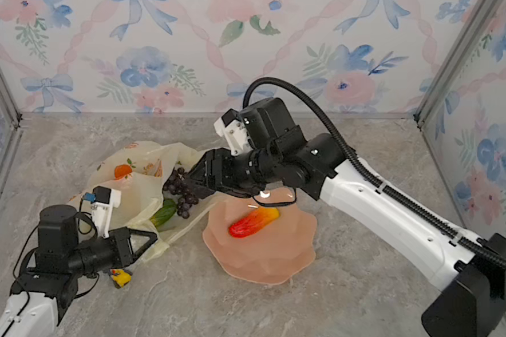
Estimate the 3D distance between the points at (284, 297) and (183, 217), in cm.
28.7
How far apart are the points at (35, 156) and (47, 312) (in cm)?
65.5
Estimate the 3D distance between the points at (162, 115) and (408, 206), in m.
0.865
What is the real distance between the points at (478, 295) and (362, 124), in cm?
86.2
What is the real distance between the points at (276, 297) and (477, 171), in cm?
60.4
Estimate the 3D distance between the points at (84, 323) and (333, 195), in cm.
58.3
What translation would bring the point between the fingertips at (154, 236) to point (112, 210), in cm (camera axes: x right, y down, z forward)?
-7.0, -5.5, -5.3
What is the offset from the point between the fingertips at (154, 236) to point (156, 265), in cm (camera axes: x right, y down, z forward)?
-0.9, 8.9, 13.3
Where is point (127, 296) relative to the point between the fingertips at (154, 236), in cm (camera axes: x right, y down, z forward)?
-6.6, 14.4, 8.9
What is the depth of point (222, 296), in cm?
90.6
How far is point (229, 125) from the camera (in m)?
0.741
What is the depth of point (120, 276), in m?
0.906
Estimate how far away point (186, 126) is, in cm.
122.7
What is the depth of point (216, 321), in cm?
87.3
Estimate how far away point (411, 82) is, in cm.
121.2
